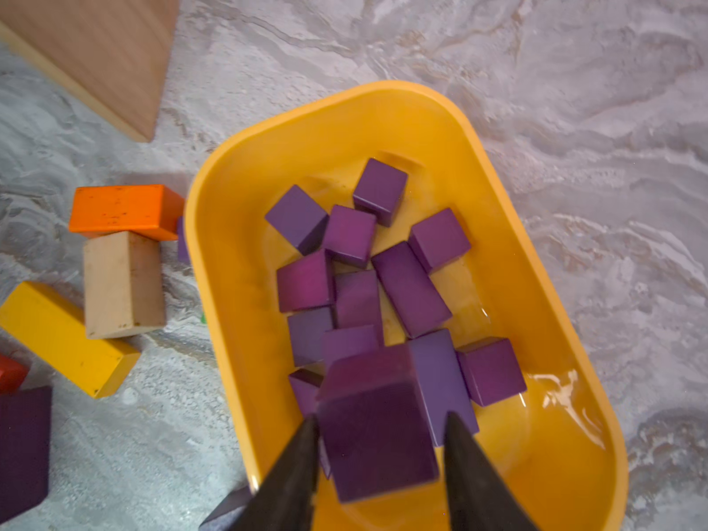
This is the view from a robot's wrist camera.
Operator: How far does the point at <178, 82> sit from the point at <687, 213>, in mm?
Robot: around 416mm
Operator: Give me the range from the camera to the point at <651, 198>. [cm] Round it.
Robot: around 21cm
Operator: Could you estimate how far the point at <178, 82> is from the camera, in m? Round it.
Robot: around 0.26m
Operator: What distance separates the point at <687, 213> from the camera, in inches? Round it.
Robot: around 8in
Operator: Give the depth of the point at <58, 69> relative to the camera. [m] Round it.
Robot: around 0.18m
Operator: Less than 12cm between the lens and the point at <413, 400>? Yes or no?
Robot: yes
